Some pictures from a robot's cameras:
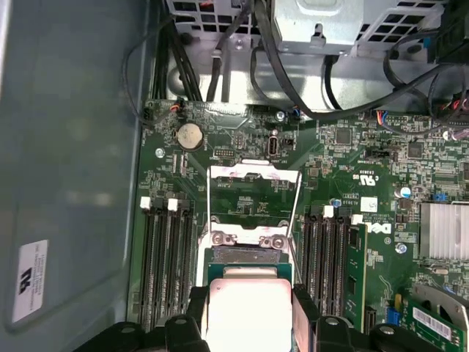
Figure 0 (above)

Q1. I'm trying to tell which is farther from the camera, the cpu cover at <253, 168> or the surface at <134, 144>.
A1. the surface at <134, 144>

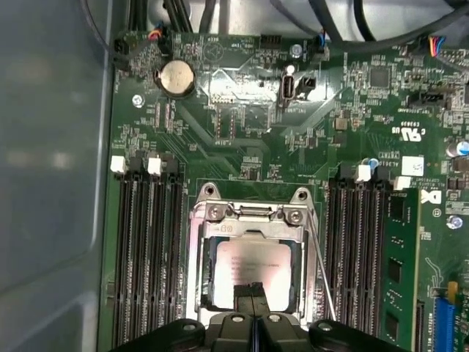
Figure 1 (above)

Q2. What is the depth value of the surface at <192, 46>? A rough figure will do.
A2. 18 cm

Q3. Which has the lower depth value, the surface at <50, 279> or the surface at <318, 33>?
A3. the surface at <50, 279>

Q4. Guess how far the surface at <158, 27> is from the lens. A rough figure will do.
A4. 16 cm

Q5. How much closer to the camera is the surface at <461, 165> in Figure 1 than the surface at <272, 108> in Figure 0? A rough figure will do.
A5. 6 cm

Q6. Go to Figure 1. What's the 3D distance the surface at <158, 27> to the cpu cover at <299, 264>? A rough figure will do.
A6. 16 cm

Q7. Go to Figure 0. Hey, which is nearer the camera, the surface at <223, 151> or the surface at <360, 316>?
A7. the surface at <360, 316>

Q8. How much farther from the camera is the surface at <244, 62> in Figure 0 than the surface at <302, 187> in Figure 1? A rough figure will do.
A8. 8 cm

